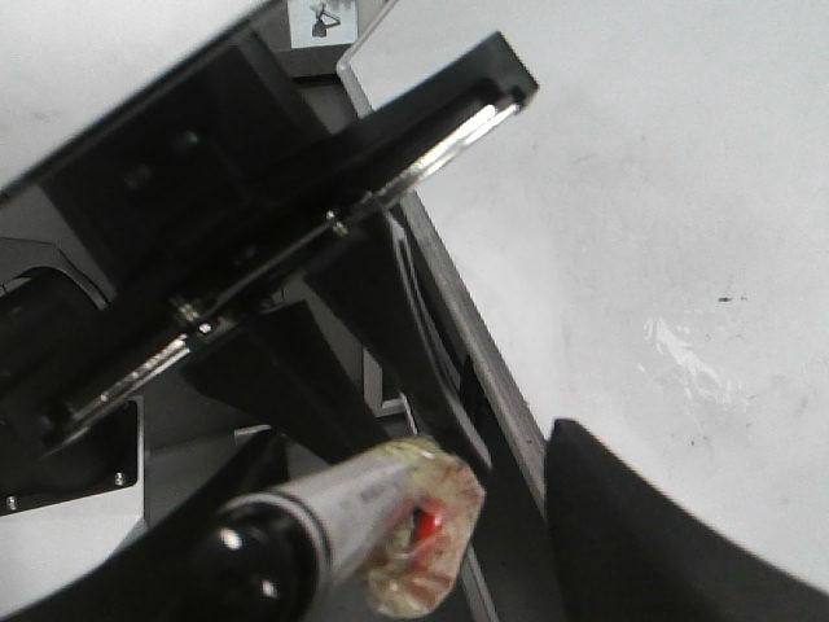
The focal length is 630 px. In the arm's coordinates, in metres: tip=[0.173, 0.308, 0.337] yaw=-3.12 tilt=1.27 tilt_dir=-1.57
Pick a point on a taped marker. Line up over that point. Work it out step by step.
Taped marker: pixel (363, 499)
Where the gripper would land: (423, 469)
Gap right in the image ≈ -0.009 m
Gap up in the image ≈ -0.021 m
Image right, in the arm's axes = (cos(yaw), sin(yaw)) = (cos(-3.12), sin(-3.12)) = (-1.000, -0.022)
Image up, in the arm's axes = (-sin(yaw), cos(yaw)) = (0.022, -1.000)
Move = gap right * image right + gap up * image up = -0.009 * (-1.000, -0.022) + (-0.021) * (0.022, -1.000) = (0.009, 0.021) m
Goal = tip + move = (0.173, 0.308) + (0.009, 0.021) = (0.182, 0.329) m
Distance to move = sqrt(0.009^2 + 0.021^2) = 0.023 m
Already lined up (within 0.02 m)? 0.023 >= 0.02, so no
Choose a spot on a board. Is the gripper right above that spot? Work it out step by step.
Board: pixel (674, 196)
Where the gripper would land: (423, 469)
Gap right in the image ≈ 0.158 m
Gap up in the image ≈ 0.257 m
Image right, in the arm's axes = (cos(yaw), sin(yaw)) = (cos(-3.12), sin(-3.12)) = (-1.000, -0.022)
Image up, in the arm's axes = (-sin(yaw), cos(yaw)) = (0.022, -1.000)
Move = gap right * image right + gap up * image up = 0.158 * (-1.000, -0.022) + 0.257 * (0.022, -1.000) = (-0.152, -0.260) m
Goal = tip + move = (0.173, 0.308) + (-0.152, -0.260) = (0.021, 0.048) m
Distance to move = sqrt((-0.152)^2 + (-0.260)^2) = 0.301 m
Lined up (within 0.02 m)? 0.301 >= 0.02, so no
